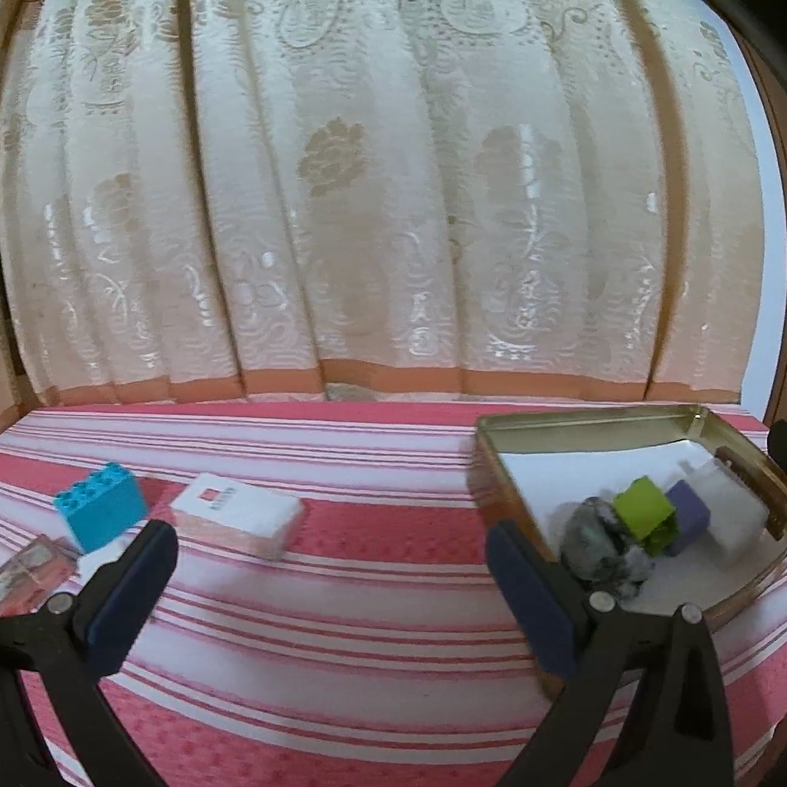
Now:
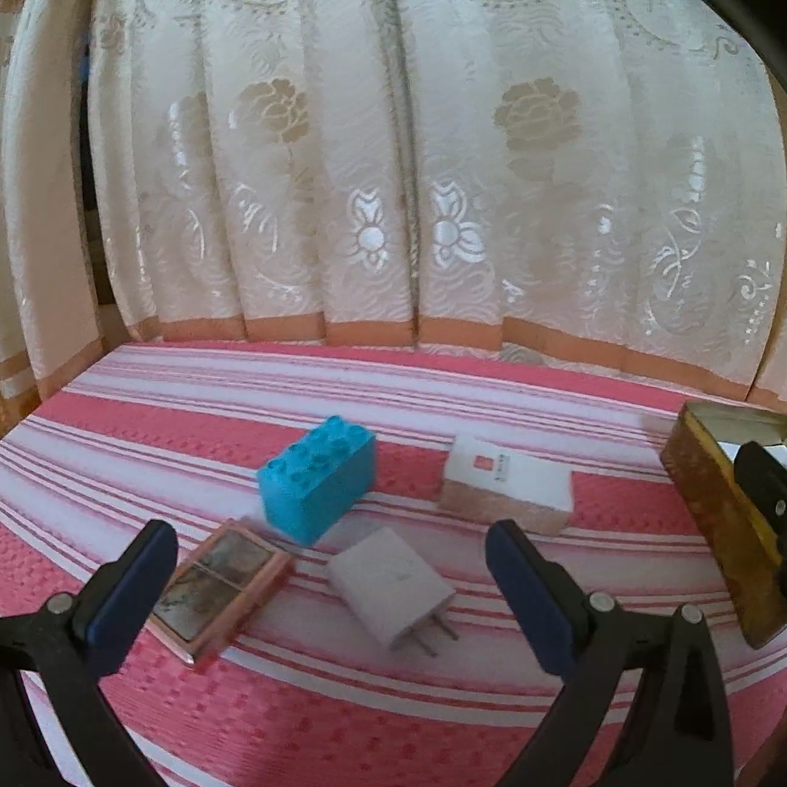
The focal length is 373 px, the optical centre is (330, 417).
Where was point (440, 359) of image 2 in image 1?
[257, 407]
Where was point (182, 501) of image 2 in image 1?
[32, 526]
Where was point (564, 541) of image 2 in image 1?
[284, 565]
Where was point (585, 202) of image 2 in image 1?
[381, 232]
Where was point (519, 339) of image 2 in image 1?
[345, 378]
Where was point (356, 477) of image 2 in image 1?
[125, 507]
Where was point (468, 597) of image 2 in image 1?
[170, 601]
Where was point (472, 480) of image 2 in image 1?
[191, 508]
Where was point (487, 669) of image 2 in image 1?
[167, 658]
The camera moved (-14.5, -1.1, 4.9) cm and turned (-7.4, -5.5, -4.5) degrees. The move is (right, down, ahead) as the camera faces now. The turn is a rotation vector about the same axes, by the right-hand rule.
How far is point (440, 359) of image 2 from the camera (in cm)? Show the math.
In image 1: (257, 407)
Lens distortion: small
Corrected for the turn = (257, 407) rotated by (7.4, 5.5, 4.5) degrees = (296, 355)
Parallax in x = 296 − 440 = -144 px
Pixels from centre = 296 − 330 = -34 px
Depth = (focal length × move right − pixels from centre × move ahead) / parallax = (373 × (-14.5) − (-34) × 4.9) / (-144) = (-5408.5 − (-166.6)) / (-144) = -5241.9 / (-144) = 36.4 cm
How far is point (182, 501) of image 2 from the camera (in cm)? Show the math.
In image 1: (32, 526)
Lens distortion: too large to triangulate
Estimated depth ≈ 21.7 cm
